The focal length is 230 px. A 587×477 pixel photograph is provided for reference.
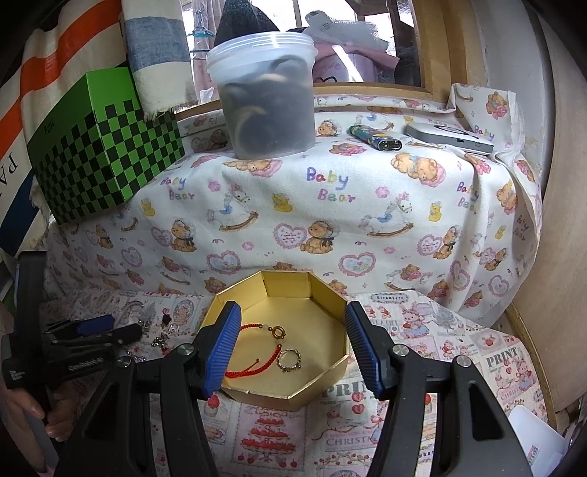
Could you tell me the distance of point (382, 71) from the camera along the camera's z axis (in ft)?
0.872

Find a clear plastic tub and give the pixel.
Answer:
(267,91)

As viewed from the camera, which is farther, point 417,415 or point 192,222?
point 192,222

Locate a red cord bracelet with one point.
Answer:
[253, 361]

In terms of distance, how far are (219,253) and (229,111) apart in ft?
0.432

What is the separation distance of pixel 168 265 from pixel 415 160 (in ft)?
0.879

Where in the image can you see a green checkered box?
[98,146]

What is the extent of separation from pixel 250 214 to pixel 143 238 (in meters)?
0.133

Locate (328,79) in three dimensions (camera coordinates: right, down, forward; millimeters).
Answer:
(51, -252, 266)

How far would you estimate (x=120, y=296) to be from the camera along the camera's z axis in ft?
0.837

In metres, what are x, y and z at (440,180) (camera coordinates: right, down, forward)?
(0.118, -0.054, 0.148)

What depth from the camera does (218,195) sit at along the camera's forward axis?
6.92 inches

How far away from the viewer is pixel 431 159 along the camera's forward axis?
144 mm

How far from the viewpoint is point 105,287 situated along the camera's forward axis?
274 mm

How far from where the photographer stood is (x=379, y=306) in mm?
212

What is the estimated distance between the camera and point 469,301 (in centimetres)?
23.6

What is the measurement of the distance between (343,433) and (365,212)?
0.556ft

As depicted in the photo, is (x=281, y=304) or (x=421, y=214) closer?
(x=421, y=214)

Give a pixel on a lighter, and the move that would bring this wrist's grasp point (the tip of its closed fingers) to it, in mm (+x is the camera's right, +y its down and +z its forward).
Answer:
[374,137], offset (67, -130, 39)

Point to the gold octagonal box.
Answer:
(323, 293)

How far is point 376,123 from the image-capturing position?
0.217 m

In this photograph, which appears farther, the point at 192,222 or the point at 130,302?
the point at 130,302

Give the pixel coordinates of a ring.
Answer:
[289, 360]
